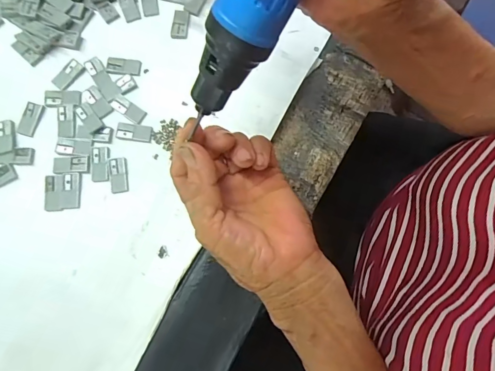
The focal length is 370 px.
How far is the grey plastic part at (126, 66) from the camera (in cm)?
31.3
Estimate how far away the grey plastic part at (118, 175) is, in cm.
29.2
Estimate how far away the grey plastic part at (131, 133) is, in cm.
29.9
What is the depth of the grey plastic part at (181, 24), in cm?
32.1
